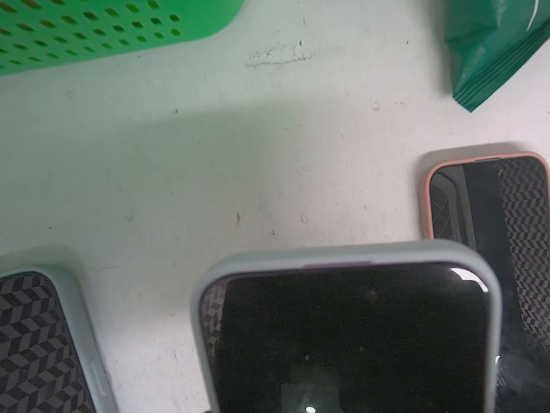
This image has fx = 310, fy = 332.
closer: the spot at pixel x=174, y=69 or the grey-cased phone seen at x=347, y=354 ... grey-cased phone seen at x=347, y=354
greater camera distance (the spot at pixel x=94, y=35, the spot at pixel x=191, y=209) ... spot at pixel x=191, y=209
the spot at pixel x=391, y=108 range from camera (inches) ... 6.7
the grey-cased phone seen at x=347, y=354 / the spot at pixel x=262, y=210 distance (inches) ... 4.3
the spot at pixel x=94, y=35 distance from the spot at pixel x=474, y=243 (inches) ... 8.0
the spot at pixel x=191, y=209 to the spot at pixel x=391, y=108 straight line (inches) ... 4.7
